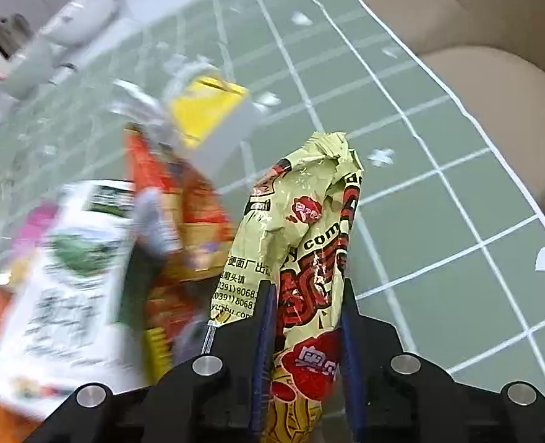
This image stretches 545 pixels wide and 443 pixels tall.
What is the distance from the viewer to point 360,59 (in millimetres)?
259

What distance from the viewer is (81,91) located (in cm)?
42.5

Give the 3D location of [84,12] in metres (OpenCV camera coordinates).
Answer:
(-0.314, -0.330, 0.499)

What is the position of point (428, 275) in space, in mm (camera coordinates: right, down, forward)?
(71, 26, 164)

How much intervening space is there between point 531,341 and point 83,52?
671 mm

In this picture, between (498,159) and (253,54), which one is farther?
(253,54)

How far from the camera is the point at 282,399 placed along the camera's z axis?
0.334 ft

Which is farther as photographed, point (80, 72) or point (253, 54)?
point (80, 72)

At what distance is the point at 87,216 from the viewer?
0.193m

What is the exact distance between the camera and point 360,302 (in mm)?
170

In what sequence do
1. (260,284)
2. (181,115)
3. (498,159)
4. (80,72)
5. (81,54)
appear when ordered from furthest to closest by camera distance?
1. (81,54)
2. (80,72)
3. (181,115)
4. (498,159)
5. (260,284)

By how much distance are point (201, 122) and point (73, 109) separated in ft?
0.888

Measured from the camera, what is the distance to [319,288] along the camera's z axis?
0.374ft

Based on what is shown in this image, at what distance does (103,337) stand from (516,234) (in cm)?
18.6

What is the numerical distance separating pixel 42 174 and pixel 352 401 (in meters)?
0.392

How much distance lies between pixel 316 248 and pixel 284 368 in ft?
0.130

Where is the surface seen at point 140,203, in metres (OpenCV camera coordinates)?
(-0.062, -0.008, 0.171)

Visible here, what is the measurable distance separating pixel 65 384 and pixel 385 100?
9.09 inches

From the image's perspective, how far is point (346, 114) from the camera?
23.5cm

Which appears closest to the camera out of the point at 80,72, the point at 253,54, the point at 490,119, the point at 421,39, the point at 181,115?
the point at 181,115

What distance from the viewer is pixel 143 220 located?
168 millimetres

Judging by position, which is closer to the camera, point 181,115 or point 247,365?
point 247,365

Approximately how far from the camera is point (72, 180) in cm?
31.9
